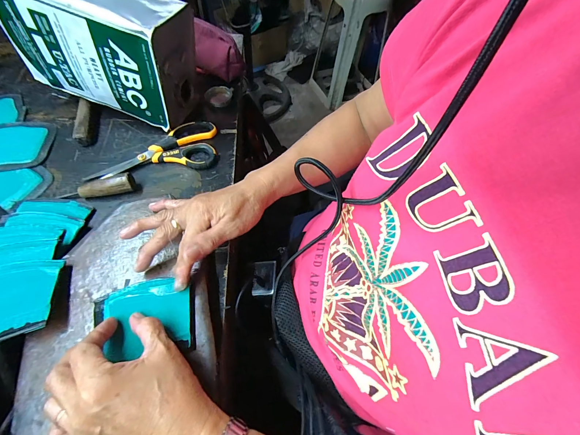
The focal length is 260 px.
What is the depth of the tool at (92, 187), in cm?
36.3
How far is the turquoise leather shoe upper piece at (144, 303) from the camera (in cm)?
26.8
